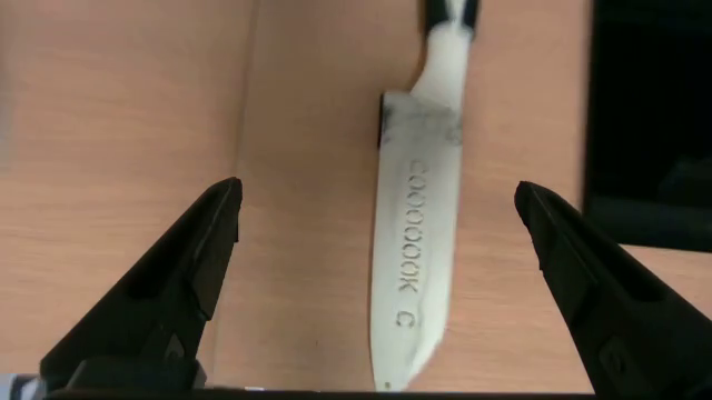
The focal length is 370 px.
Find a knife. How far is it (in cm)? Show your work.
Location: (421, 126)
Edges: (377, 190), (458, 198)
Apparent span = sqrt((458 - 377)^2 + (198 - 190)^2) = 81 px
Physical span: about 4.4 cm
Distance from the camera = focal length * physical span / apparent span = 370 * 4.4 / 81 = 20.1 cm
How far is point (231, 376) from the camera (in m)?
0.190
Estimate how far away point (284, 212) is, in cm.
19.8
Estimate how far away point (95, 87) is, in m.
0.192
